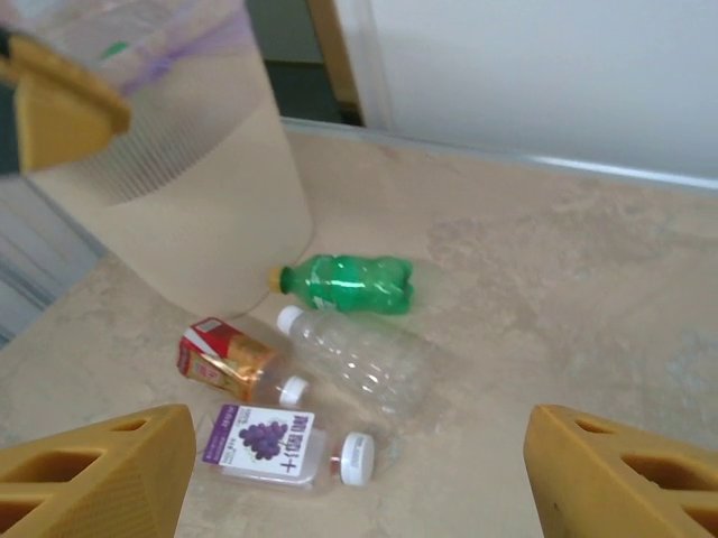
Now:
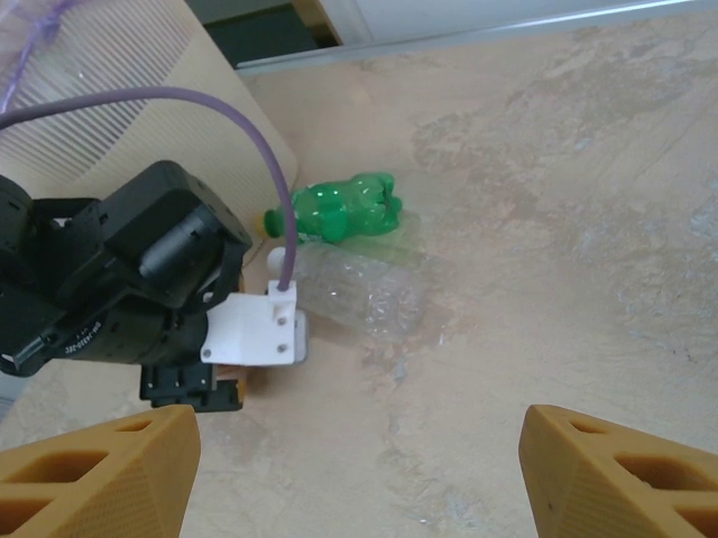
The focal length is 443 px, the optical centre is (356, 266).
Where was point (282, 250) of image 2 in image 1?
[296, 309]
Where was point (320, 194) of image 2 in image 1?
[341, 265]
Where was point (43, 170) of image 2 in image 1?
[98, 187]
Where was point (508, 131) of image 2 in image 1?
[517, 249]
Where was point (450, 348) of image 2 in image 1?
[445, 437]
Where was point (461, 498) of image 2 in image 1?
out of view
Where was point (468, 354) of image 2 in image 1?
[462, 447]
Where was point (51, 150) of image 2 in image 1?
[115, 171]
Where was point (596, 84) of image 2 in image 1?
[595, 228]
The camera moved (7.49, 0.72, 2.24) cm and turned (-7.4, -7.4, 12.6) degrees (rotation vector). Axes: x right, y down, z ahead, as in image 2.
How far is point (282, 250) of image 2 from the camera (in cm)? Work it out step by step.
In image 1: (296, 309)
Lens distortion: small
Without the rotation = (296, 309) rotated by (7.4, 7.4, -12.6) degrees = (358, 258)
Disparity in x = 358 - 282 = 76 px
Pixels from centre = 358 - 356 = 2 px
Depth = (focal length * move right - pixels from centre * move ahead) / disparity = (443 * 7.49 - 2 * 2.24) / 76 = (3318.07 - 4.48) / 76 = 3313.59 / 76 = 43.6 cm
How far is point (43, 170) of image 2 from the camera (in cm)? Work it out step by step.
In image 1: (98, 187)
Lens distortion: small
Without the rotation = (98, 187) rotated by (7.4, 7.4, -12.6) degrees = (148, 184)
Disparity in x = 148 - 43 = 105 px
Pixels from centre = 148 - 356 = -208 px
Depth = (focal length * move right - pixels from centre * move ahead) / disparity = (443 * 7.49 - (-208) * 2.24) / 105 = (3318.07 - (-465.92)) / 105 = 3783.99 / 105 = 36.0 cm
